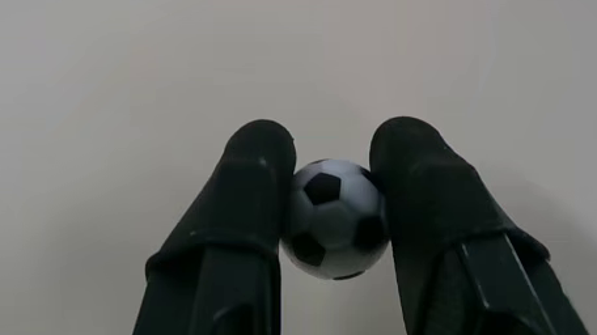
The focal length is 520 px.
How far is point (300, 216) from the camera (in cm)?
8.3
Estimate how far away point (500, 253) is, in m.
0.061
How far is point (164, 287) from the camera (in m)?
0.060
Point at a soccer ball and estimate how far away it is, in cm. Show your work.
Pixel: (335, 216)
Endpoints: (335, 160), (335, 279)
Span in pixels = 279 − 160 = 119 px
Real span ≈ 2.0 cm
Depth = focal length × real span / span in pixels = 520 × 2.0 / 119 = 8.7 cm
